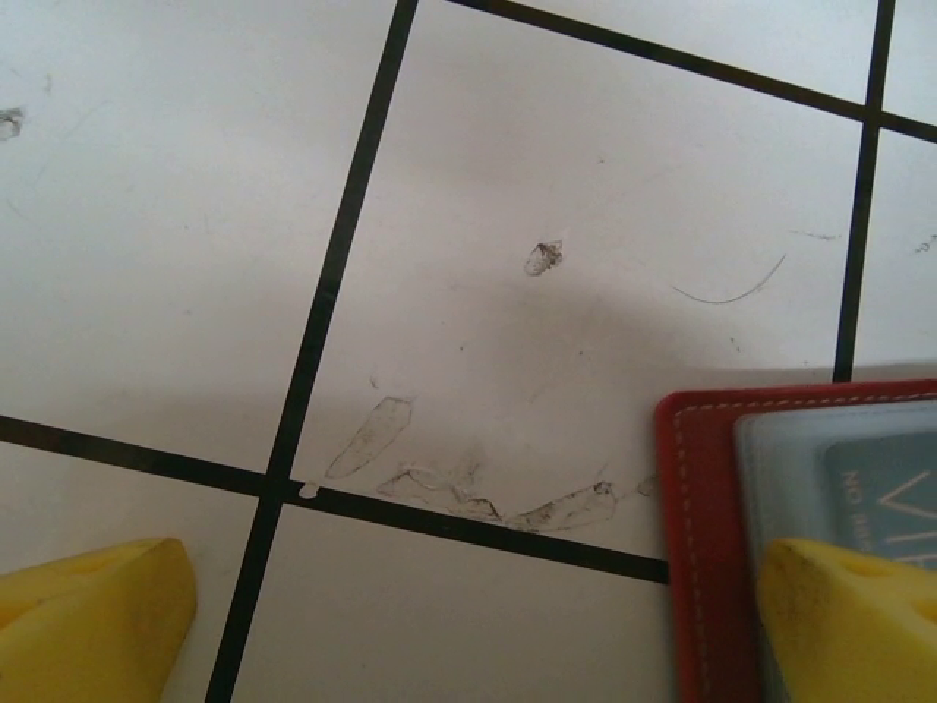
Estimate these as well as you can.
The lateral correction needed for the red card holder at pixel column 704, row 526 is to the right.
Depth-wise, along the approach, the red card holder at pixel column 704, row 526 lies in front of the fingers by 1.0 centimetres.
